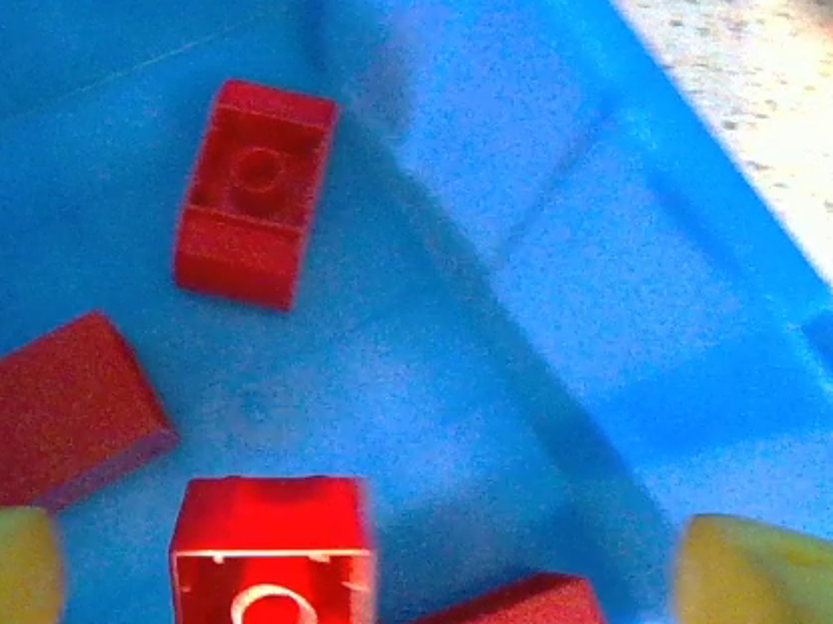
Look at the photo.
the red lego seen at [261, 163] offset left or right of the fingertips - Left: 2.7 cm.
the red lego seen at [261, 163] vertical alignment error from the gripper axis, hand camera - Up: 0.4 cm.
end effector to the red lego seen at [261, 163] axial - 12.6 cm.
